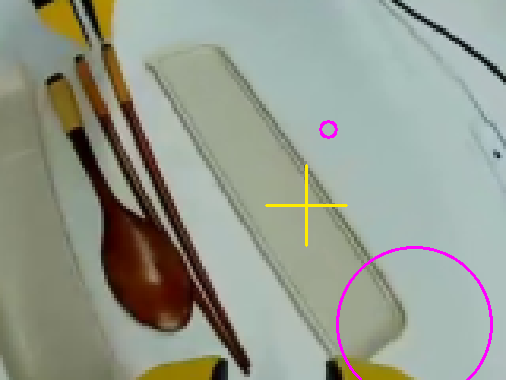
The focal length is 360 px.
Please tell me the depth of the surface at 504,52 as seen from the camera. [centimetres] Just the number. 41.4
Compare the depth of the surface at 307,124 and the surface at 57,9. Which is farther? surface at 307,124
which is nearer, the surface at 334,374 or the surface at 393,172 surface at 334,374
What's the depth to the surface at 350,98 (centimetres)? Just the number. 27.0
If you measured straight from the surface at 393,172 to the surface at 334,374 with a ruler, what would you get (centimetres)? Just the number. 18.2
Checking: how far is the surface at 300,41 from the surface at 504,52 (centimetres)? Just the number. 36.2
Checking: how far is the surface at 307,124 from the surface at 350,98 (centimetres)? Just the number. 5.2
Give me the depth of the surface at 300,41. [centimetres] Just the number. 29.1
